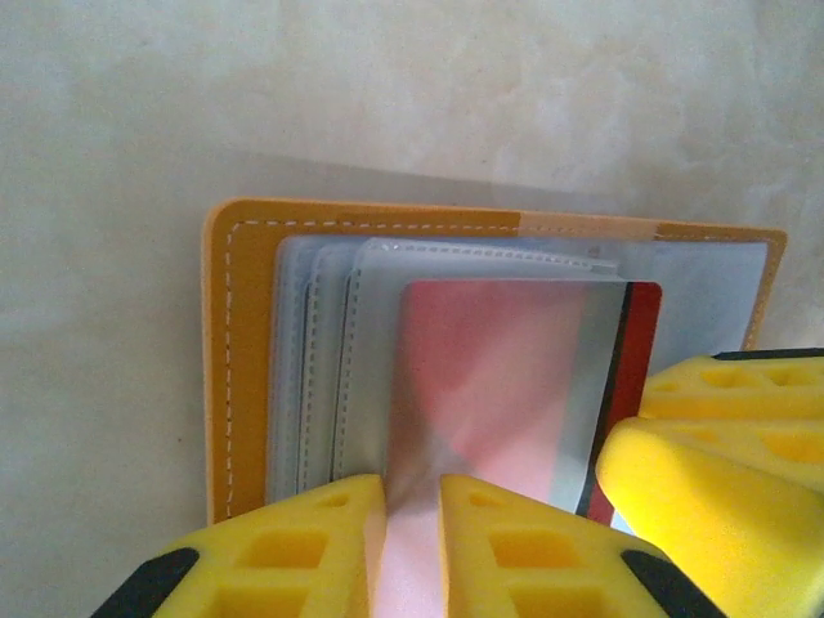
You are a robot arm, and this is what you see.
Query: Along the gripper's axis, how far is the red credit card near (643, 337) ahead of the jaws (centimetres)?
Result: 2.0 centimetres
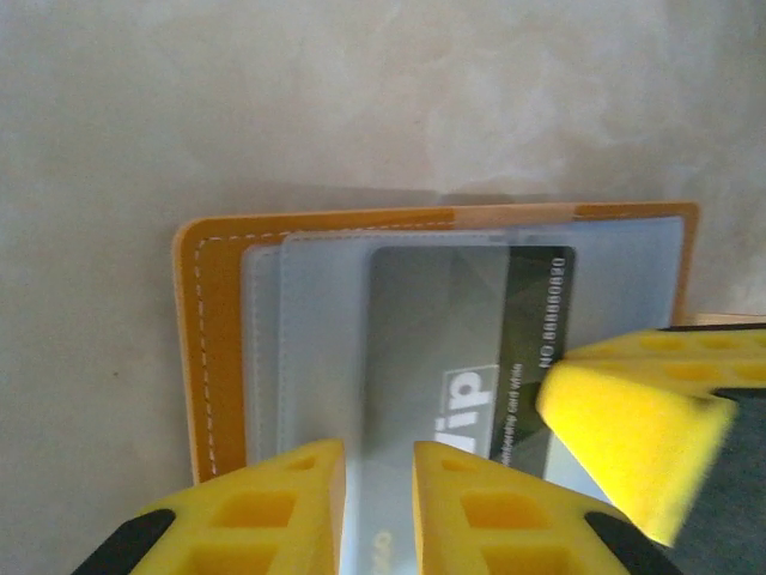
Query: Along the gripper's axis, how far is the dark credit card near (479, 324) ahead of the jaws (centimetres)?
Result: 2.4 centimetres
